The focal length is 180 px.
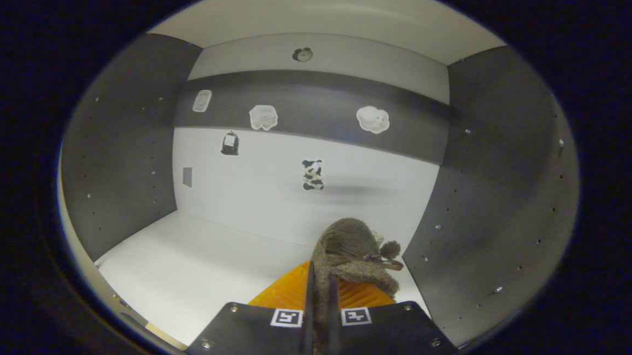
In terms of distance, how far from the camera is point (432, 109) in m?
0.208

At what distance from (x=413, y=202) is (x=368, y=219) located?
0.082 meters

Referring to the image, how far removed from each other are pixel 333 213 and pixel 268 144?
0.515 feet

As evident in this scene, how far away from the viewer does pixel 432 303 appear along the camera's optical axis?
132 mm

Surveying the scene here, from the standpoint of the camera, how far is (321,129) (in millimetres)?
239

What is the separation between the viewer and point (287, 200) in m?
0.271

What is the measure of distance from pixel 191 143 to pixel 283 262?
0.292 m

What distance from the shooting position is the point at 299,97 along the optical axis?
9.04 inches

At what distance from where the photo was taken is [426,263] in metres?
0.193

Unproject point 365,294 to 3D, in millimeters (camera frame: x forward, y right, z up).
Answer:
(80, 30, -79)

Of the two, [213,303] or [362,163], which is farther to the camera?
[362,163]

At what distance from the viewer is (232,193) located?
0.279m

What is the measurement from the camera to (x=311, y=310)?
63 mm

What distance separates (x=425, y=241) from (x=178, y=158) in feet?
1.586

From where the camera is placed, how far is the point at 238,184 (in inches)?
10.77

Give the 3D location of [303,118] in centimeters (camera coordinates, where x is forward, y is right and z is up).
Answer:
(23.8, -1.9, 9.5)

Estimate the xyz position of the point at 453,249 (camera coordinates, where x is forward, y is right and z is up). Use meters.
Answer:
(0.150, 0.171, -0.098)

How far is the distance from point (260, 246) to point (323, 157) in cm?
20.0

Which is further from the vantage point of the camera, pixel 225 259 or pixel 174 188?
pixel 174 188

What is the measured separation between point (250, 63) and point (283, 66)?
0.061 metres

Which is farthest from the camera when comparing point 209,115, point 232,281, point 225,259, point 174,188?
point 174,188

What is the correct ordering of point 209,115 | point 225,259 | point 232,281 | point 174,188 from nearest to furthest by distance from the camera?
point 232,281, point 225,259, point 209,115, point 174,188
